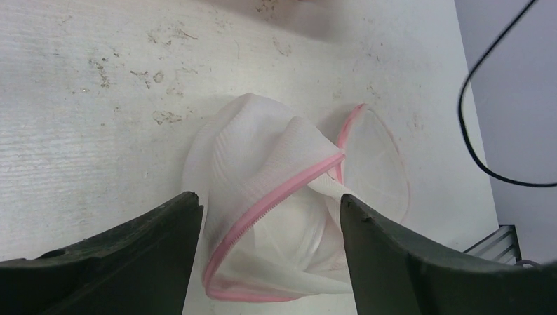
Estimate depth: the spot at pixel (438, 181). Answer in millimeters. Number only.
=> 482
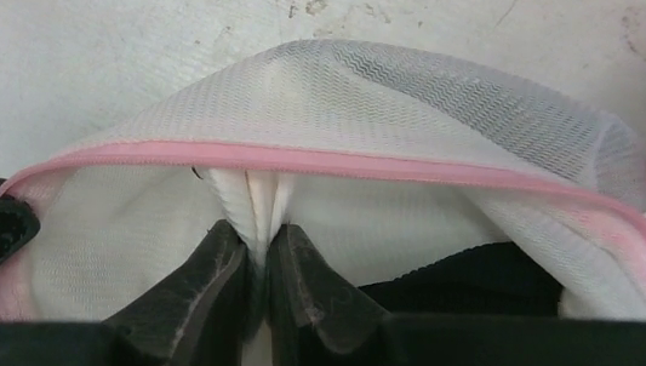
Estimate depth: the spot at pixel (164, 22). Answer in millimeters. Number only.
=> 238
